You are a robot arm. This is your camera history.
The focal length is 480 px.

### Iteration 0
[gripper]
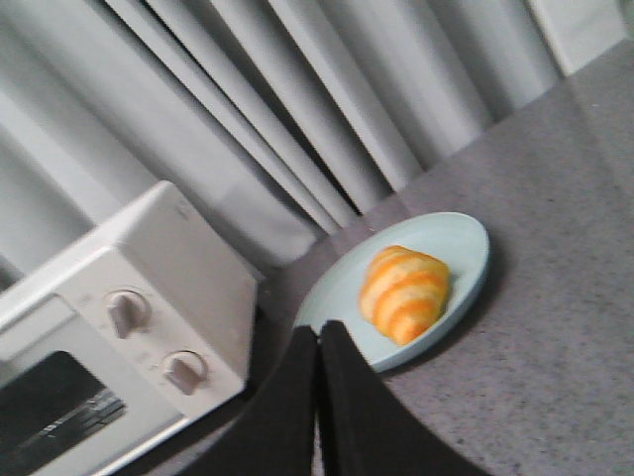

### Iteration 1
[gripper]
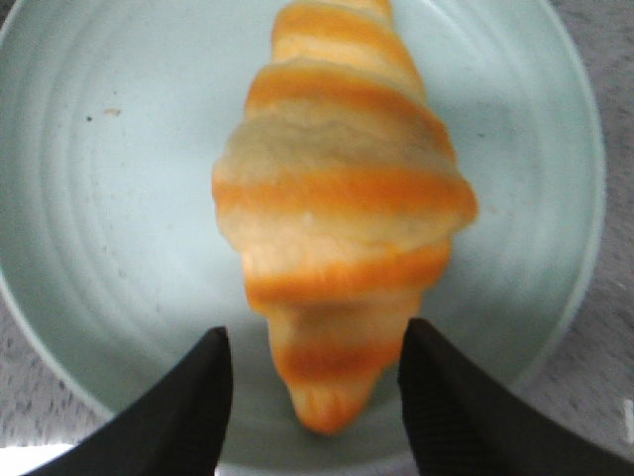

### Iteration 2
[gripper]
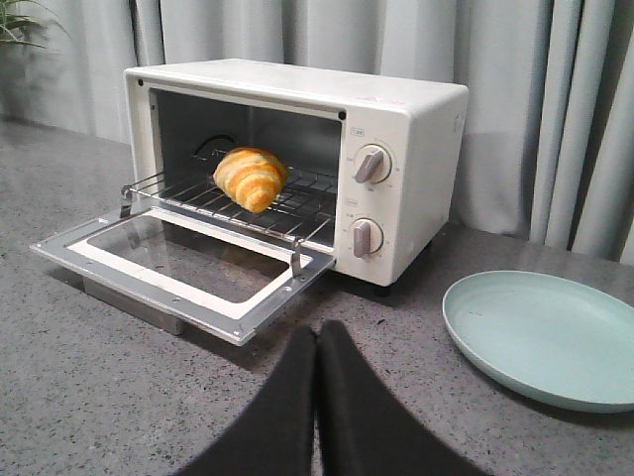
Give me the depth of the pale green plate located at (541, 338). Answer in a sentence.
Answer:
The pale green plate located at (541, 338) sits about 47.2 cm away.
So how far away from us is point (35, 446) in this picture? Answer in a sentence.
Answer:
It's 33.0 cm away.
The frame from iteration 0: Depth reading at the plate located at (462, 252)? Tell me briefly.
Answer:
About 44.6 cm.
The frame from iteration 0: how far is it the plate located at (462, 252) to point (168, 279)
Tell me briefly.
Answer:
Roughly 26.6 cm in a straight line.
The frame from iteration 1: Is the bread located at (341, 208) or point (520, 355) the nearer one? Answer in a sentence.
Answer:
It looks like the bread located at (341, 208) is nearer.
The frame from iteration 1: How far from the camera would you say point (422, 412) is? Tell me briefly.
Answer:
Roughly 9.9 cm from the viewpoint.
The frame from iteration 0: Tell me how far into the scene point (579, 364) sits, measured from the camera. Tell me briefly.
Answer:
Around 29.4 cm.
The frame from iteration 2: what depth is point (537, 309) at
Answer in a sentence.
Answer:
The depth is 51.8 cm.
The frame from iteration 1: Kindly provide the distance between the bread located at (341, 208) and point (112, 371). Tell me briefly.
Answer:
Somewhere around 8.3 cm.
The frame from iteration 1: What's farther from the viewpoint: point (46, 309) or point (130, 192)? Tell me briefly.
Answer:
Looks like point (130, 192).
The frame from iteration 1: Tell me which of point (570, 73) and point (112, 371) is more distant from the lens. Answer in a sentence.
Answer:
Point (570, 73) is more distant.
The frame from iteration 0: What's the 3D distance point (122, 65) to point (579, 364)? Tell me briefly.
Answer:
Roughly 62.2 cm in a straight line.
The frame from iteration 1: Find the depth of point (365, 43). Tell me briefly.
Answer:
Estimated at 14.7 cm.
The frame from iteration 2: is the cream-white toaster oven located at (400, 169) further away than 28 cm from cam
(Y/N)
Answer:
Y.
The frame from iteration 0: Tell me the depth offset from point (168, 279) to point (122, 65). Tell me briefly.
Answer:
21.6 cm behind.
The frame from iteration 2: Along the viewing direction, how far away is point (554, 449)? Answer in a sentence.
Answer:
It's roughly 35.5 cm from the lens.
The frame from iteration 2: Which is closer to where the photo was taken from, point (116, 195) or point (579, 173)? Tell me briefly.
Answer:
Point (579, 173), by the look of it.
